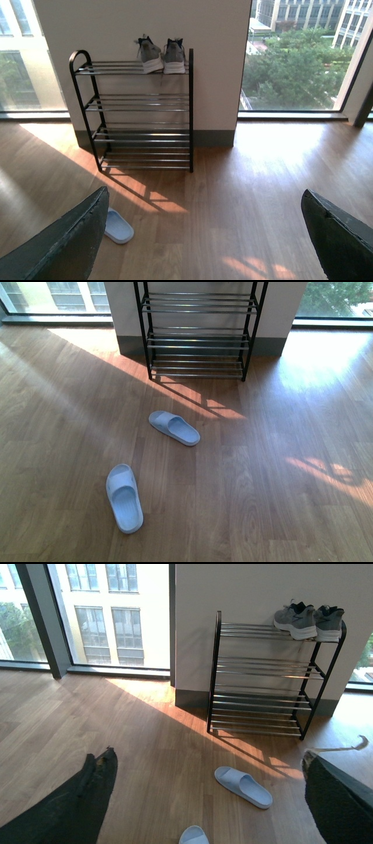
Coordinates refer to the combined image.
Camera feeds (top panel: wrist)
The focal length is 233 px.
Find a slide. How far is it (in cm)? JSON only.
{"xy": [117, 226], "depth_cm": 90.0}
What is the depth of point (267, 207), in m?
0.99
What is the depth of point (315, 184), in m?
1.11
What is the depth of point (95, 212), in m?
0.09
